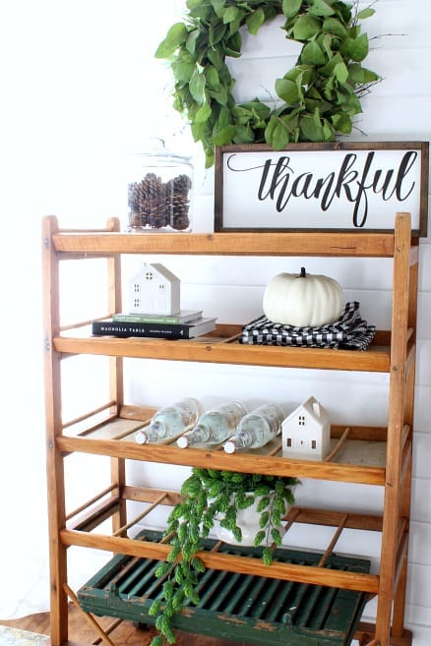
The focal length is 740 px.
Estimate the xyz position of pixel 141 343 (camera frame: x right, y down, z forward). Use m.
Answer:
(-0.19, 0.05, 1.89)

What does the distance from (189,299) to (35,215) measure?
0.56m

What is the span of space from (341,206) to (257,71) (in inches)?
20.3

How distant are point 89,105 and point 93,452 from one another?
1.08 metres

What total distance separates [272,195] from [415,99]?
1.53 ft

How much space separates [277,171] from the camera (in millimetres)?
1987

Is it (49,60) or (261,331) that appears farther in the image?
(49,60)

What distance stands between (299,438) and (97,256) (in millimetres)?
809

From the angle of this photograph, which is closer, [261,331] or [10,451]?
[261,331]

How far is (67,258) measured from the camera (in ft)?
6.52

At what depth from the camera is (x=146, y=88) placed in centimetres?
227

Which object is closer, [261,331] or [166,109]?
[261,331]

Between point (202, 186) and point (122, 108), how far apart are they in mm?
358

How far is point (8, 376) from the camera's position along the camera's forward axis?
242 cm

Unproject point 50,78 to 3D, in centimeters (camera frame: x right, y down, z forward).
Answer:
(-52, -77, 234)

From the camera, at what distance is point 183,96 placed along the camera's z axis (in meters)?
2.12

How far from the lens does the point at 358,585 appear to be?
174cm

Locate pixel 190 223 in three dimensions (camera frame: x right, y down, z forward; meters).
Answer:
(-0.07, -0.27, 2.04)

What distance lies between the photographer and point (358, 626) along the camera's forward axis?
210 cm

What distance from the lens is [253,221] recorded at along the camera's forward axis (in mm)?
2041

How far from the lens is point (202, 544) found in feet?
7.38
